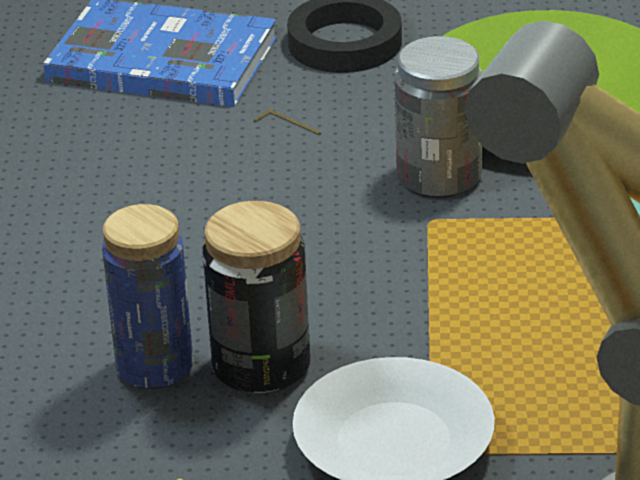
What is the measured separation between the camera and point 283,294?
5.455 feet

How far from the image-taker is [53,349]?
1773 millimetres

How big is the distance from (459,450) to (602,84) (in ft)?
1.78

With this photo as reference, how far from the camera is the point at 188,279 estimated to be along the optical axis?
1.84 meters

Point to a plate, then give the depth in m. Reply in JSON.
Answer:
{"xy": [393, 421], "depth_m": 1.677}

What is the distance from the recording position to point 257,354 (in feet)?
5.54

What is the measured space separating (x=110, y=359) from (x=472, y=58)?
404 millimetres

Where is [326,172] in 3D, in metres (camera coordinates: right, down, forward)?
(0.006, -0.060, 1.965)

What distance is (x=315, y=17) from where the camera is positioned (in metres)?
2.16

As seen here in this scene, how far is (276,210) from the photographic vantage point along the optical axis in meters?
1.68

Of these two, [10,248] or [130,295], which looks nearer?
[130,295]

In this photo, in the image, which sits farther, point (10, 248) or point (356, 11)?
point (356, 11)

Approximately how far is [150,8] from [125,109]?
154 millimetres

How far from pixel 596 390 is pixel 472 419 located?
110mm

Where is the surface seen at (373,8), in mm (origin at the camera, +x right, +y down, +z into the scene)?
(52, -226, 2152)

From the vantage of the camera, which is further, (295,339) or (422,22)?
(422,22)

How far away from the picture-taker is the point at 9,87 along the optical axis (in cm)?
210.1

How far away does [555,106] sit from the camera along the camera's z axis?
4.450 ft
